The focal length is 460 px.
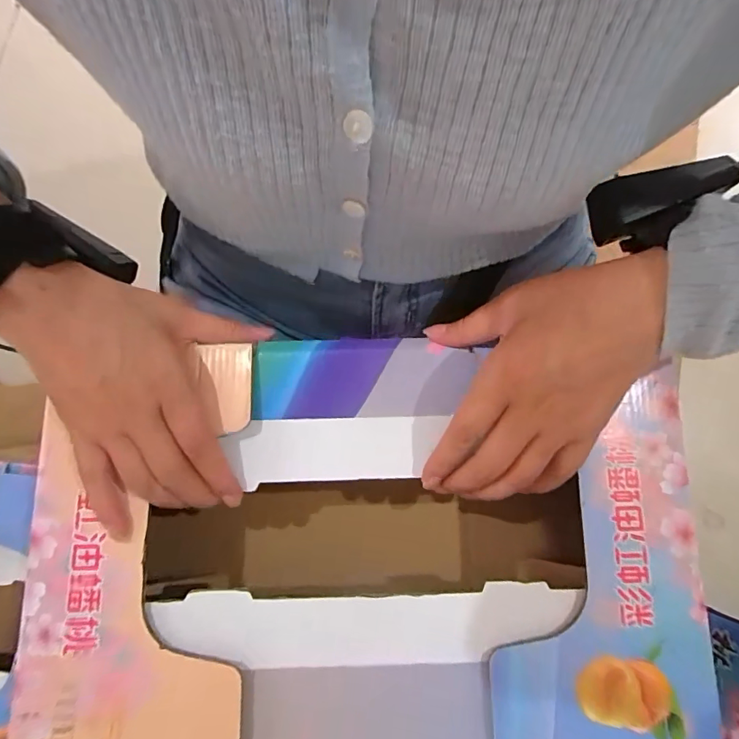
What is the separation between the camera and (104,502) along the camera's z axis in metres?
0.269

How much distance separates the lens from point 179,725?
0.249 meters

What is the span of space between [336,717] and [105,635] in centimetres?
13.9

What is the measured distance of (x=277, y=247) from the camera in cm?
27.9

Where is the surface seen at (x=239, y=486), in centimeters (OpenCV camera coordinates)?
(-7.9, 7.3, 28.6)

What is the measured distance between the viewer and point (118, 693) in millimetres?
256

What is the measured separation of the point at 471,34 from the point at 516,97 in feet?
0.085

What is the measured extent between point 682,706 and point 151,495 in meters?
0.323

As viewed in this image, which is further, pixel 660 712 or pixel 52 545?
pixel 52 545

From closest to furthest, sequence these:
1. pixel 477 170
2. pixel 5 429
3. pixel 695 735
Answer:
pixel 477 170 → pixel 695 735 → pixel 5 429

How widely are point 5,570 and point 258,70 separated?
0.456m

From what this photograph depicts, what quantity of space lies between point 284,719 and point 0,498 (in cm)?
33.4

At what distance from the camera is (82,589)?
0.269 m

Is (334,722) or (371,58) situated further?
(334,722)

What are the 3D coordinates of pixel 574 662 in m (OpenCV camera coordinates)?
(0.116, 0.166, 0.248)

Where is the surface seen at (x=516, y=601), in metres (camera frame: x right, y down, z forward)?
(0.086, 0.136, 0.260)

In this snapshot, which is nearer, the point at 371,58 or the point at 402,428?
the point at 371,58

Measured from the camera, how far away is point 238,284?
0.366m

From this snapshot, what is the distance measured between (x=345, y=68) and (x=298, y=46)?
0.056 feet

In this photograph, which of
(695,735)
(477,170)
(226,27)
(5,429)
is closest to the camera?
(226,27)

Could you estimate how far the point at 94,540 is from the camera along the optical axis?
27.5 cm

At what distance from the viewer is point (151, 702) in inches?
9.97

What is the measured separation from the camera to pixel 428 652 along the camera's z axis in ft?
0.842
